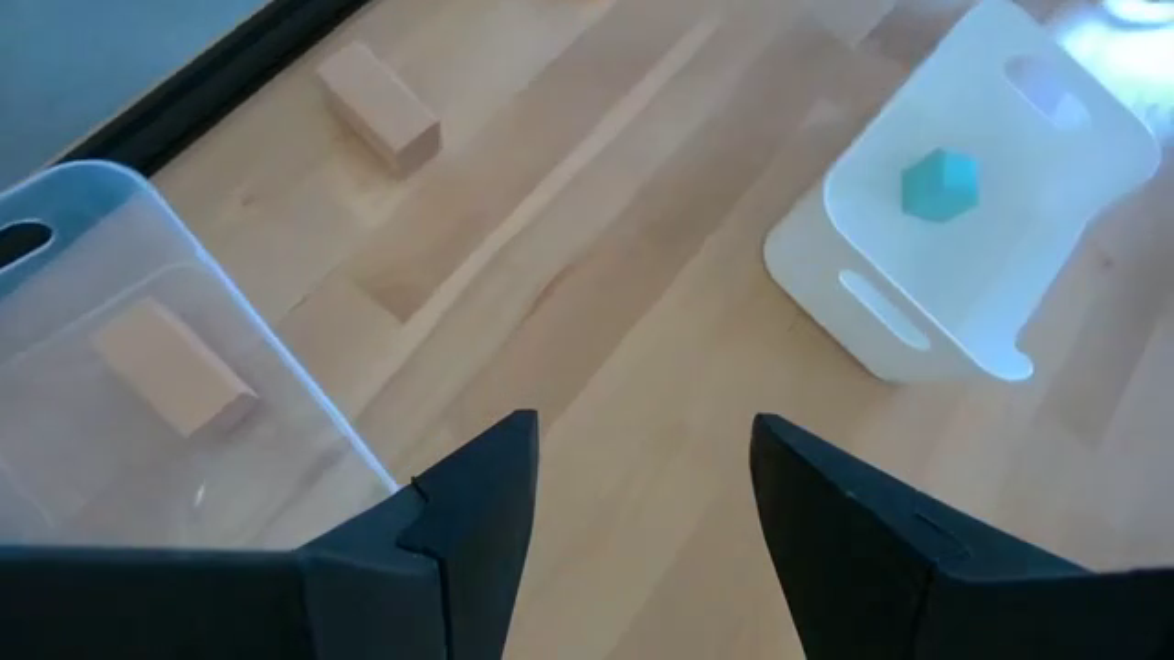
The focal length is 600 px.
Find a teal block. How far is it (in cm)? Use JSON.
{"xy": [940, 182], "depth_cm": 36.5}
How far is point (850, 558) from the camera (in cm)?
7.2
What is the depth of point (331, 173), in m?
0.327
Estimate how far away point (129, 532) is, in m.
0.268
